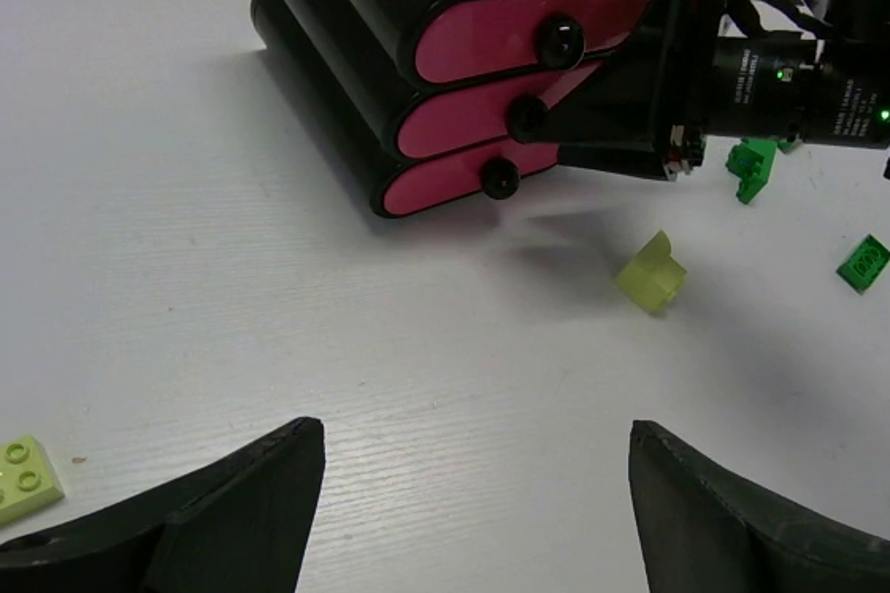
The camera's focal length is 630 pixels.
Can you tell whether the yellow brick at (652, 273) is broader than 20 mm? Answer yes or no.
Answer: Yes.
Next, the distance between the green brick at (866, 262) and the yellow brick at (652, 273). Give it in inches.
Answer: 10.5 in.
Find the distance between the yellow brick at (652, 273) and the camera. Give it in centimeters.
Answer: 47.0 cm.
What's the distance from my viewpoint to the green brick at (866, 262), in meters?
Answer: 0.589 m.
